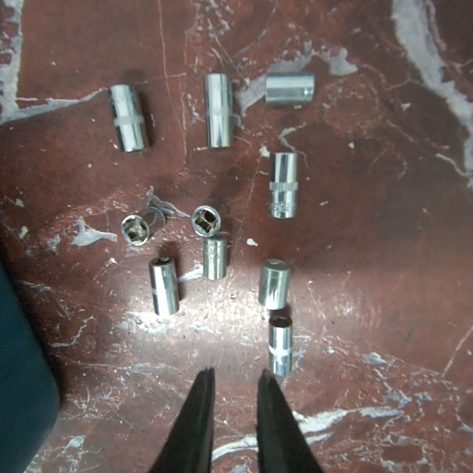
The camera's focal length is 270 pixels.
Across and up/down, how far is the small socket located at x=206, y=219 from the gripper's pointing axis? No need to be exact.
1 cm left / 4 cm up.
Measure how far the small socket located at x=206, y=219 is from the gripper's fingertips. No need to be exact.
6 cm.
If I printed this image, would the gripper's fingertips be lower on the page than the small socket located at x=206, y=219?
Yes.
